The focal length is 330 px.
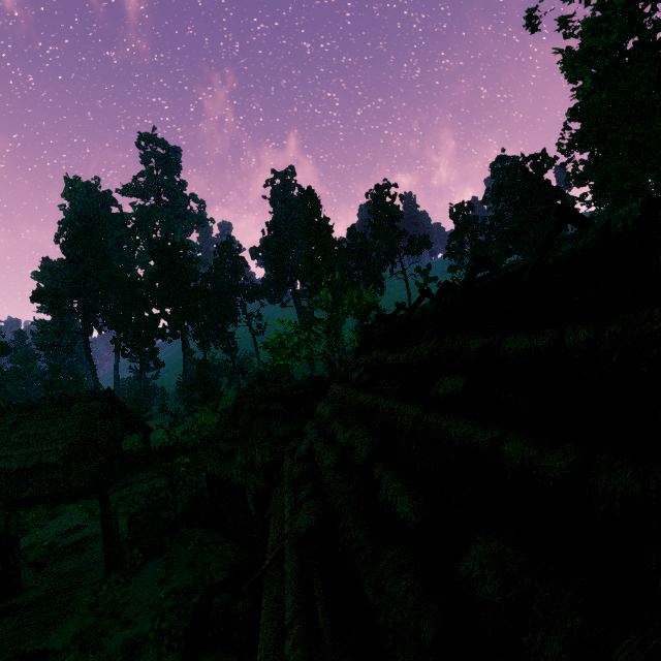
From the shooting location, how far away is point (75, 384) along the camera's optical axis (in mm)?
61969

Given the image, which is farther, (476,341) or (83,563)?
(83,563)

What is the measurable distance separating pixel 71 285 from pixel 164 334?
1976 centimetres

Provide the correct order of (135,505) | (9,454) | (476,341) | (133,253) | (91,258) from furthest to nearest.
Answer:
1. (133,253)
2. (91,258)
3. (9,454)
4. (135,505)
5. (476,341)

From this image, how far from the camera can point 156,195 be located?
7544 cm

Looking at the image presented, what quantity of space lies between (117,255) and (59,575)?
237 feet

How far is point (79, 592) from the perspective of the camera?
12.5 m

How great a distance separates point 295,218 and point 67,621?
66942 millimetres

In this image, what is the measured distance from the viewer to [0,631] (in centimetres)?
1092

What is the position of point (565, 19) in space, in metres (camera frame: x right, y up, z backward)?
(18.48, 24.50, -26.00)

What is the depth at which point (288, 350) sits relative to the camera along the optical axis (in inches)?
995

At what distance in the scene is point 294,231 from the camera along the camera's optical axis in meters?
68.1

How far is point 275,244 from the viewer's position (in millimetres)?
59250

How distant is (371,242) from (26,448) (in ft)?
166

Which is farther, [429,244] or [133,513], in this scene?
[429,244]

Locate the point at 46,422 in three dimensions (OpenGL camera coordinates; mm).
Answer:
(-23697, -7726, -27625)

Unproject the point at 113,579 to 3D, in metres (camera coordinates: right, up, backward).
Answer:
(-8.18, -9.39, -12.44)

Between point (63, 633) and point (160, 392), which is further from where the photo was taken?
point (160, 392)

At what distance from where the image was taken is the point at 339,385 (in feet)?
34.2

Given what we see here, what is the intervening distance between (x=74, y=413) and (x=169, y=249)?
34.4m

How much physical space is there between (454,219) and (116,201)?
2811 inches

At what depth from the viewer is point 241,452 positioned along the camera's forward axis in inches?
483

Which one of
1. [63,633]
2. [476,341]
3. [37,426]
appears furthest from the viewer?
[37,426]
